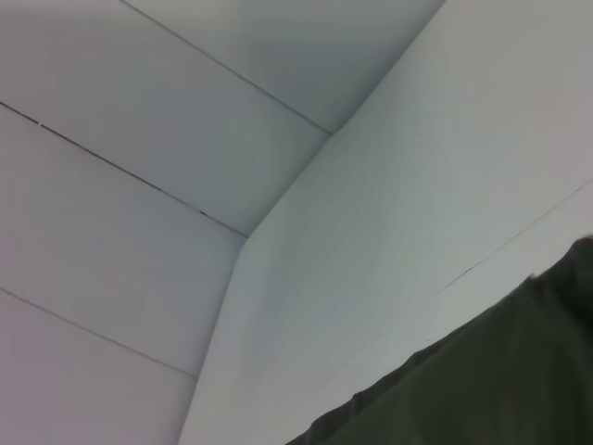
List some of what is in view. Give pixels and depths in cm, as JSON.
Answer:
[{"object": "shirt", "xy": [500, 389], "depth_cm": 36.1}]

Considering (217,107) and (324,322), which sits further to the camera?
(217,107)

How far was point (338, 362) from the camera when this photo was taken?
1.932 ft

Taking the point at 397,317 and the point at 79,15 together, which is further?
the point at 79,15

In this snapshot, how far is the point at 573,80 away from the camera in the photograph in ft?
1.54

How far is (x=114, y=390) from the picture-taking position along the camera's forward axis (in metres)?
0.99

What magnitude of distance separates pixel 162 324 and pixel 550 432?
898mm

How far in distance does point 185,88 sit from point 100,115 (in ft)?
0.68

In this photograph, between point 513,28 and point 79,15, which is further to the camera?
point 79,15

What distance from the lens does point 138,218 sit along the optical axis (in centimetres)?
121.5

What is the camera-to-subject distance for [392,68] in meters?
0.97

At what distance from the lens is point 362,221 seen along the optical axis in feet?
2.40

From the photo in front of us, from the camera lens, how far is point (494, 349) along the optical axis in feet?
1.25

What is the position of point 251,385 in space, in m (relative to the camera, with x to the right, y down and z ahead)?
(-0.071, 0.226, 0.793)

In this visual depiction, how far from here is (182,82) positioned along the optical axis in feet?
3.56

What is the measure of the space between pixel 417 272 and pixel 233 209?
0.80 metres

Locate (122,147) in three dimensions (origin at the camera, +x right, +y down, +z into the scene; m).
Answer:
(-0.386, -0.166, 1.217)

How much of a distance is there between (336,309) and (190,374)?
20.58 inches
